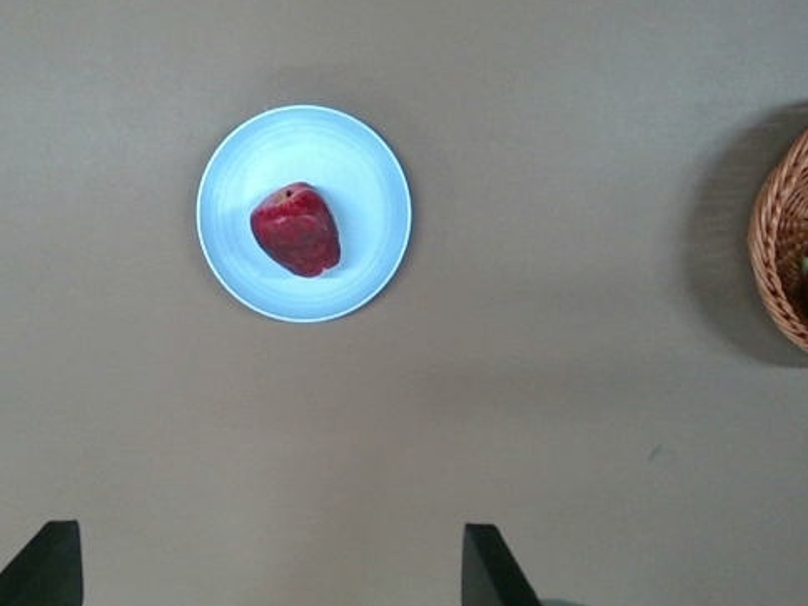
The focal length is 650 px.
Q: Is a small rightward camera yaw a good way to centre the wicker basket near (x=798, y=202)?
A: yes
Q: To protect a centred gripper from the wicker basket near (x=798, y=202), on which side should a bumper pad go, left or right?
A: right
